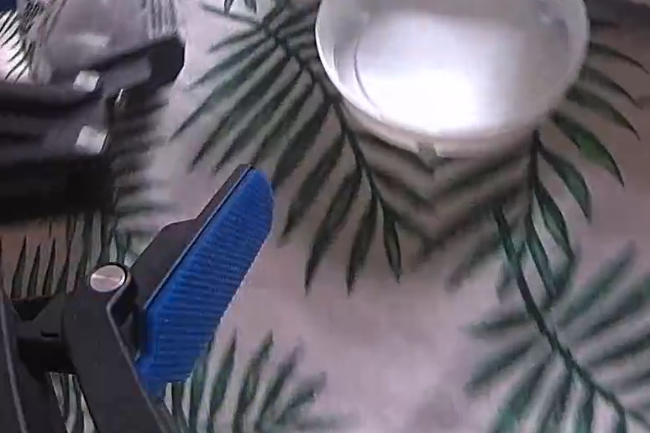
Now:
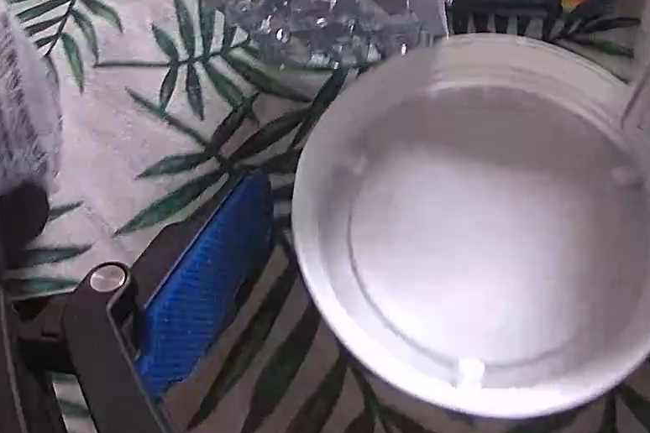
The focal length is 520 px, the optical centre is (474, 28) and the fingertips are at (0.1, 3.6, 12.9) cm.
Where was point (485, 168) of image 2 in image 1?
[451, 21]
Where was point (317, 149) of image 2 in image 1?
[333, 5]
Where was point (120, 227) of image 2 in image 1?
[193, 83]
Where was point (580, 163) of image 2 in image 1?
[518, 13]
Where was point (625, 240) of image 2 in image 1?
[546, 55]
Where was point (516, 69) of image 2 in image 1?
out of view
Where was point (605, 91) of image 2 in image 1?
out of view
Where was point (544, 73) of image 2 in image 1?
out of view
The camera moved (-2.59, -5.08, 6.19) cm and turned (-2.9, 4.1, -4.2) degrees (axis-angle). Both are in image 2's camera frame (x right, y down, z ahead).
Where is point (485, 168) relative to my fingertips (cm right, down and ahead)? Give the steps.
Same point in image 1: (451, 21)
Lens distortion: small
Without the rotation = (451, 21) rotated by (2.9, -4.1, 4.2) degrees = (415, -9)
Shift in y = -9 - 168 = -177 px
Pixels from centre = -9 - 28 = -37 px
Depth = (focal length · move down - pixels from centre · move ahead) / shift = (520 · (-5.08) - (-37) · 6.19) / (-177) = (-2641.6 - (-229.03)) / (-177) = -2412.57 / (-177) = 13.6 cm
Right of the camera = (x - centre x) · depth / focal length = (485 - 474) · 13.6 / 520 = 0.3 cm
Down from the camera = (y - centre y) · depth / focal length = (168 - 28) · 13.6 / 520 = 3.7 cm
From the fingertips = (right, down, depth) - fingertips = (0.3, 3.7, 13.6) - (0.1, 3.6, 12.9) = (0.2, 0.1, 0.7) cm
Is that point where the fingertips would close? maybe
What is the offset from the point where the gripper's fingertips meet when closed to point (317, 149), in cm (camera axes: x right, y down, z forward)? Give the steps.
Same point in image 1: (333, 5)
Lens distortion: small
Without the rotation = (333, 5) rotated by (2.9, -4.1, 4.2) degrees = (295, -34)
Shift in y = -34 - 149 = -183 px
Pixels from centre = -34 - 28 = -62 px
Depth = (focal length · move down - pixels from centre · move ahead) / shift = (520 · (-5.08) - (-62) · 6.19) / (-183) = (-2641.6 - (-383.78)) / (-183) = -2257.82 / (-183) = 12.3 cm
Right of the camera ≈ -3.9 cm
Down from the camera ≈ 3.0 cm
From the fingertips = (right, down, depth) - fingertips = (-3.9, 3.0, 12.3) - (0.1, 3.6, 12.9) = (-4.0, -0.6, -0.6) cm
Is that point where the fingertips would close? maybe
